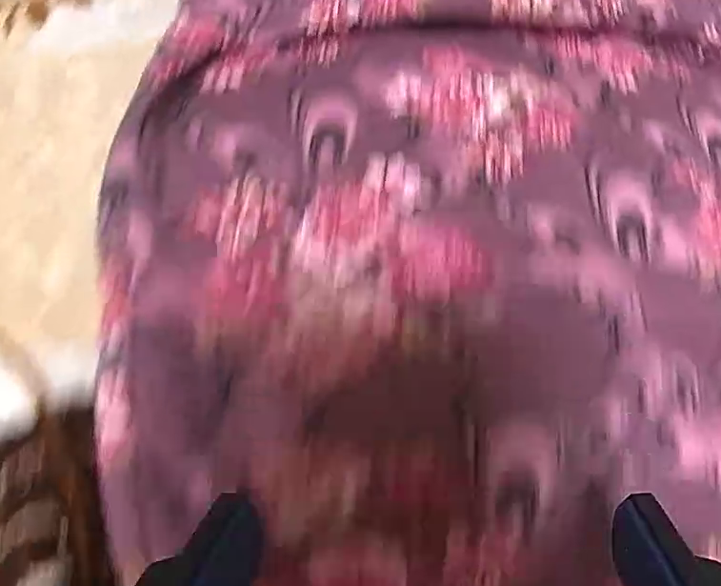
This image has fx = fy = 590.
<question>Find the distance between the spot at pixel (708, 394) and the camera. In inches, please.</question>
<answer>5.0 inches.</answer>
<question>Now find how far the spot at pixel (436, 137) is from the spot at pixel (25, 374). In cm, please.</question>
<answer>12.2 centimetres.</answer>
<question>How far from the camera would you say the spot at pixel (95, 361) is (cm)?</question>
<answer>12.7 centimetres.</answer>
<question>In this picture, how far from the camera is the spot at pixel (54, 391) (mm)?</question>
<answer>122 millimetres.</answer>
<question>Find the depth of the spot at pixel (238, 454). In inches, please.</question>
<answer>4.6 inches.</answer>
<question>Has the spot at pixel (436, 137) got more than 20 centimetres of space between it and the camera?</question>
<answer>No.</answer>
